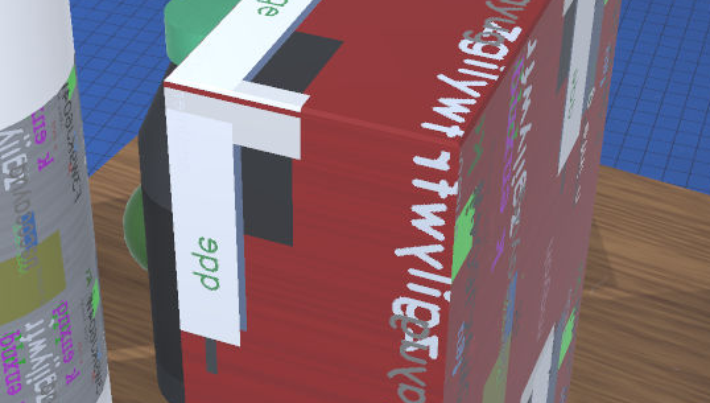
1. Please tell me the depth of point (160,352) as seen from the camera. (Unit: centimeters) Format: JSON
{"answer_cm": 52.8}
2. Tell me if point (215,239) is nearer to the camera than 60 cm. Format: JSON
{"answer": true}
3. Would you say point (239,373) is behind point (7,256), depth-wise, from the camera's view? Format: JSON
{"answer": false}
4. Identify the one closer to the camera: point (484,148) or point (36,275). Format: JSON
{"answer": "point (484,148)"}
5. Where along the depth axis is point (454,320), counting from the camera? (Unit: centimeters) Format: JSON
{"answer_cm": 32.1}
